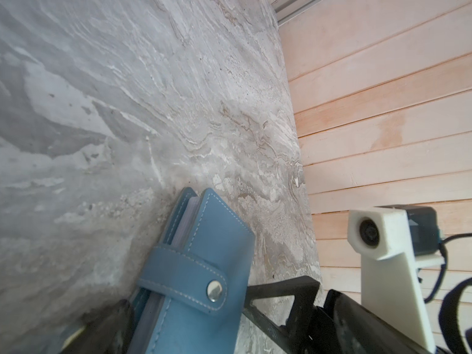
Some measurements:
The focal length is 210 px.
Prompt: how much do i slide the jaws over and up or down so they're lined up on the blue cover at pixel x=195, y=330
Response: Left 1.8 cm / down 2.0 cm

